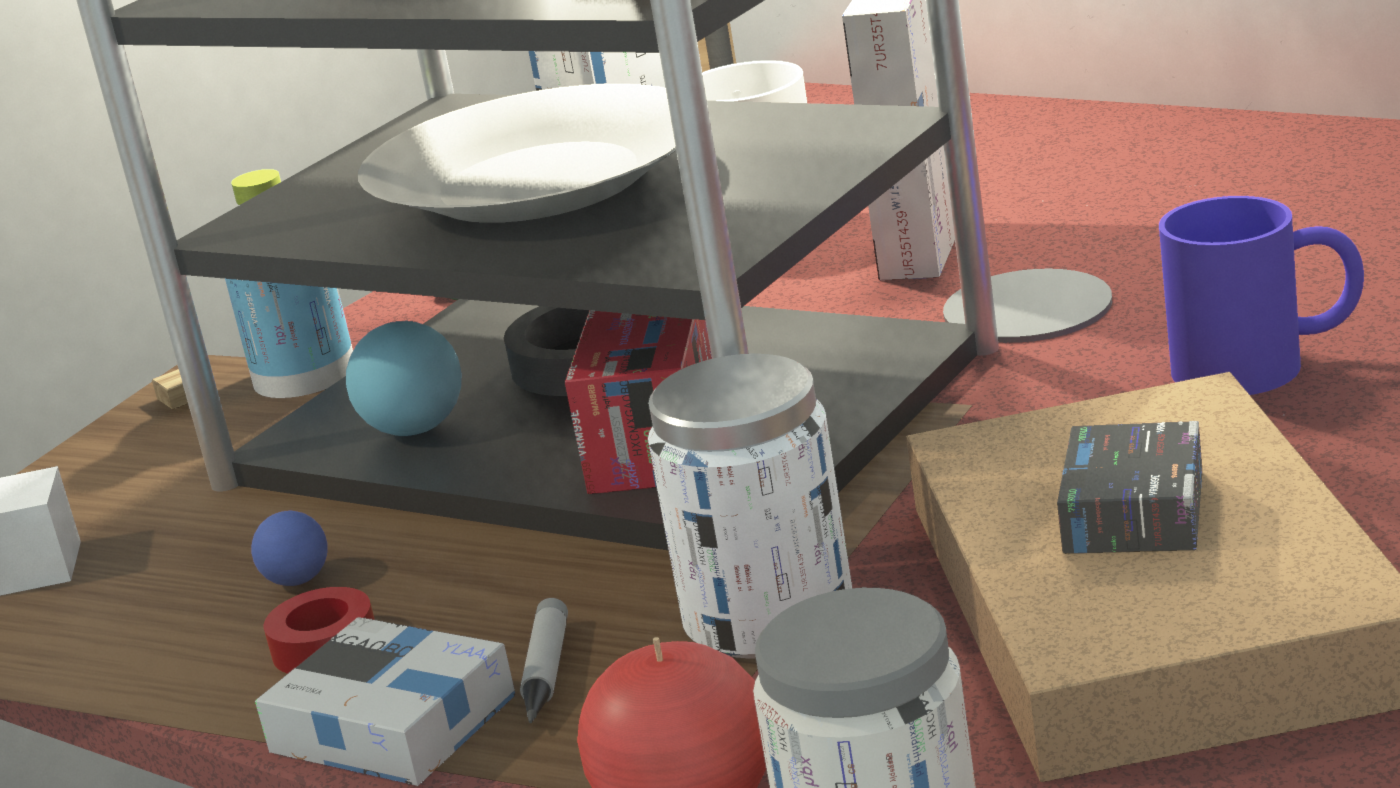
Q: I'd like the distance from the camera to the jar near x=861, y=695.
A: 843 mm
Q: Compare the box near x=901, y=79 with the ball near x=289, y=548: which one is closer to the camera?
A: The ball
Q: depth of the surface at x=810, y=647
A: 869 mm
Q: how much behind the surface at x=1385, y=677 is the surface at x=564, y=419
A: 372 mm
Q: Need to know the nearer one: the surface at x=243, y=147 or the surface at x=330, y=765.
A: The surface at x=330, y=765
